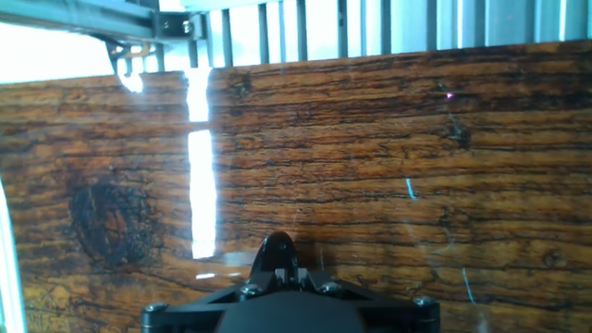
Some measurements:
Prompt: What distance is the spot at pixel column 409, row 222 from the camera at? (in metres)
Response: 0.398

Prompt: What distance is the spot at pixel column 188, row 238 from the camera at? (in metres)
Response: 0.468

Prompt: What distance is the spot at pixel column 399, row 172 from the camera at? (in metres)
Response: 0.394

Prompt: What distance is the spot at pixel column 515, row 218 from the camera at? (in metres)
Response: 0.372

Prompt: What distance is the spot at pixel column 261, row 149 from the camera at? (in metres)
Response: 0.429

